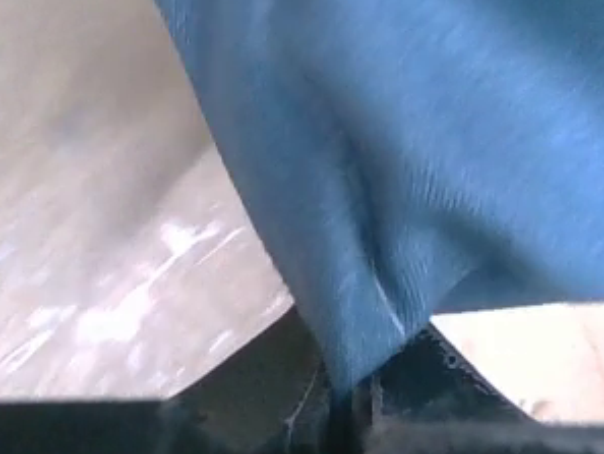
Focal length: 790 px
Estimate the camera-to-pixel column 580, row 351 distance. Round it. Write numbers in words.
eleven inches
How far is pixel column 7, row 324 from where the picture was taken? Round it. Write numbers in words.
eight inches
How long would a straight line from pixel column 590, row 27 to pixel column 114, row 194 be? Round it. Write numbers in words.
five inches
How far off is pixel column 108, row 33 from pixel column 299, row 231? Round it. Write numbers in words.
four inches
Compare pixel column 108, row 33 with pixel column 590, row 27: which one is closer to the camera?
pixel column 590, row 27
